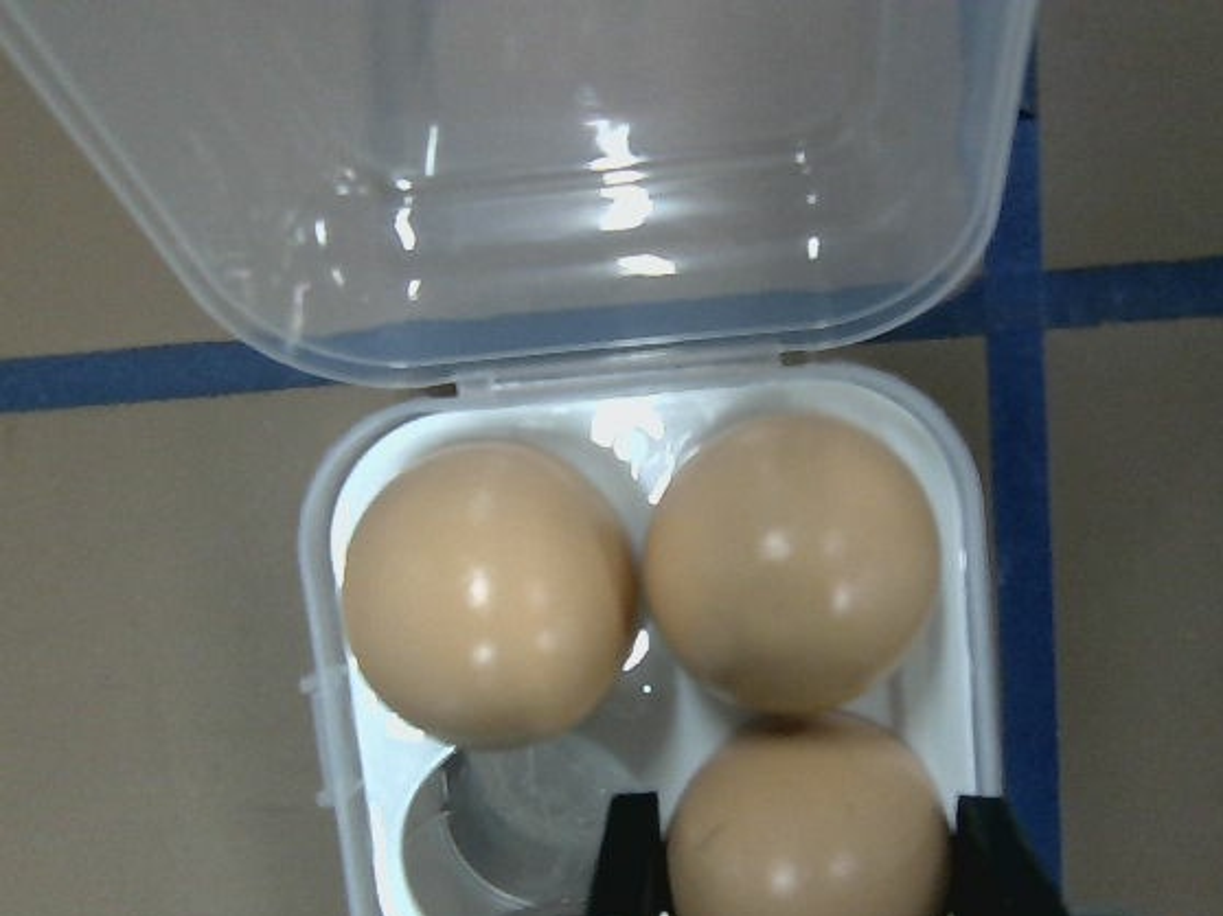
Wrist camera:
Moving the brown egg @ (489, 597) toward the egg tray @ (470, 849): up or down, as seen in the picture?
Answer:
down
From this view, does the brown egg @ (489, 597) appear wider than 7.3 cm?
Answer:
no
